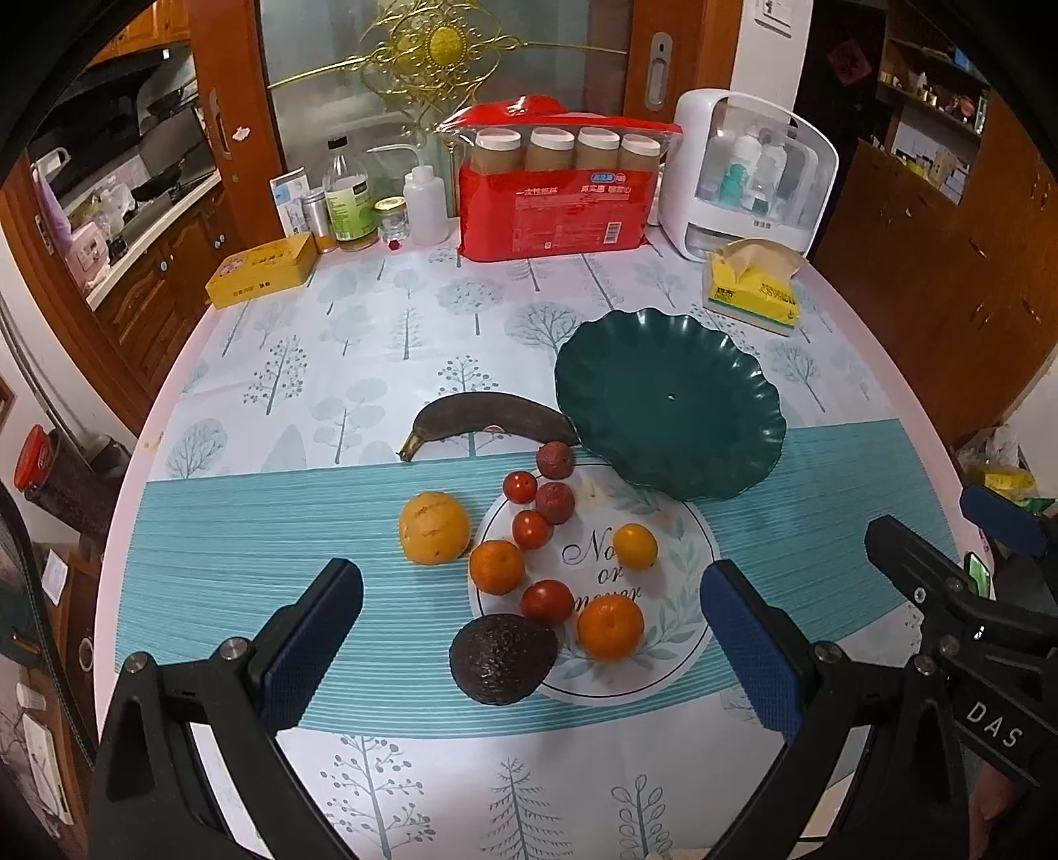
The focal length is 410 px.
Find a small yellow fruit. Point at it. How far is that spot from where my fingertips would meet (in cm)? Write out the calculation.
Where the fingertips would meet: at (526, 554), depth ~ 13.1 cm
Small yellow fruit: at (435, 524), depth ~ 26.7 cm
Ahead = object depth - fingertip depth = 26.7 - 13.1 = 13.6 cm
Right of the fingertips ~ -6.1 cm
Down from the fingertips ~ 1.6 cm
Straight-line distance = sqrt(ahead**2 + right**2 + down**2) = sqrt(13.6**2 + (-6.1)**2 + 1.6**2) = 15.0 cm
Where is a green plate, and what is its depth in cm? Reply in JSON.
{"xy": [659, 392], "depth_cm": 39.5}
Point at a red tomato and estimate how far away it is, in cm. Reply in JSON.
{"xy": [545, 601], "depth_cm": 26.4}
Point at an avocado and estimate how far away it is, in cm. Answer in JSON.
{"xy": [501, 658], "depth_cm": 21.7}
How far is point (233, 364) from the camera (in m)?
0.423
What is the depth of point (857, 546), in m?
0.303
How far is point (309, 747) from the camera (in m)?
0.208
